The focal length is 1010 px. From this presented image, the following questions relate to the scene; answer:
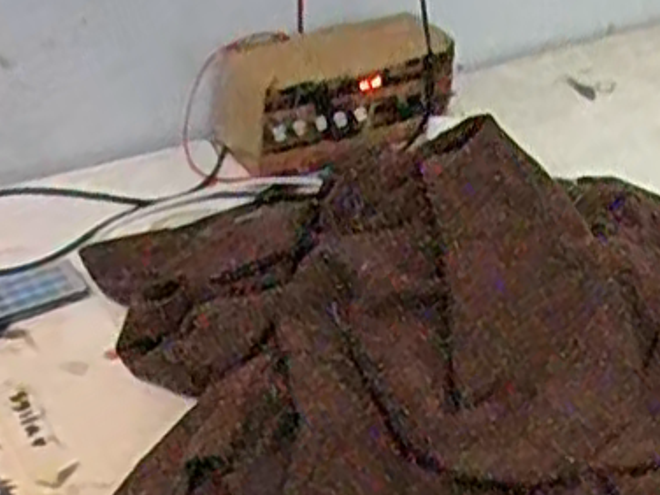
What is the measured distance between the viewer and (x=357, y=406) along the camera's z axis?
476 mm

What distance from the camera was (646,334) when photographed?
0.52 m

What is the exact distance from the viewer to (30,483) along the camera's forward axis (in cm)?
50.1

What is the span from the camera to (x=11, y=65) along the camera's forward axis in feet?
2.18

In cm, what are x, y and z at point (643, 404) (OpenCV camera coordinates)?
(15.2, 7.6, 48.8)

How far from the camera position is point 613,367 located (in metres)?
0.50

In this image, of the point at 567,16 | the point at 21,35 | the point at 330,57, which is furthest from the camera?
the point at 567,16

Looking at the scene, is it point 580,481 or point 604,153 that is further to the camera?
point 604,153

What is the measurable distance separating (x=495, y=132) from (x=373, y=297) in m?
0.13

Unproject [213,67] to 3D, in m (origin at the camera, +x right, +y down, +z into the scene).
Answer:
(-0.086, -0.132, 0.743)

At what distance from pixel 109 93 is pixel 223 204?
0.15 meters

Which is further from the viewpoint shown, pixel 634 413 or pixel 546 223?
pixel 546 223

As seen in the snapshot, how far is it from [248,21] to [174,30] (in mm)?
77

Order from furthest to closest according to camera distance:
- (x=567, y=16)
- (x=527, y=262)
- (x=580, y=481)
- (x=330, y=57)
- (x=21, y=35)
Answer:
(x=567, y=16)
(x=330, y=57)
(x=21, y=35)
(x=527, y=262)
(x=580, y=481)

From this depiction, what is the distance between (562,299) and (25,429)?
11.31 inches

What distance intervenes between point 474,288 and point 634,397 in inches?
3.68

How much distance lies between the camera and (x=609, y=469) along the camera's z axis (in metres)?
0.46

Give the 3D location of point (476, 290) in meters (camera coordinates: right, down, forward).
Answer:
(0.074, 0.022, 0.508)

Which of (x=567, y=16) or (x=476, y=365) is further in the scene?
(x=567, y=16)

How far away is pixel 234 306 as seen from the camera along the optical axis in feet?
1.80

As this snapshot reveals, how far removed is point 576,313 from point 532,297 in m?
0.02

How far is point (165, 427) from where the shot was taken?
0.50 meters

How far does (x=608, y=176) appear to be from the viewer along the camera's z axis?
0.74m
